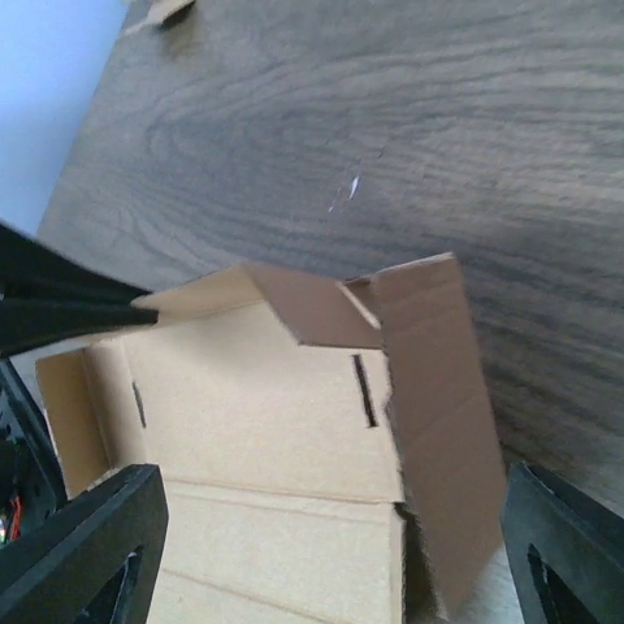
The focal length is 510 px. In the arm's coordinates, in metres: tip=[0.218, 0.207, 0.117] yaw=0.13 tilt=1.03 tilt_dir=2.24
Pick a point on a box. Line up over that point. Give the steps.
Box: at (310, 410)
Where the gripper would land: (538, 507)
Error right in the picture ≈ -0.086 m
Error up in the picture ≈ 0.041 m
Picture right, in the arm's axes = (cos(yaw), sin(yaw)) = (cos(0.13), sin(0.13)) = (0.992, 0.130)
Picture up, in the arm's axes = (-sin(yaw), cos(yaw)) = (-0.130, 0.992)
Move = error right × picture right + error up × picture up = -0.086 × (0.992, 0.130) + 0.041 × (-0.130, 0.992) = (-0.091, 0.029) m
Target = tip + move = (0.218, 0.207) + (-0.091, 0.029) = (0.127, 0.236) m
Distance to move = √((-0.091)² + 0.029²) = 0.096 m
Lined up already (within 0.02 m)? 0.096 ≥ 0.02, so no
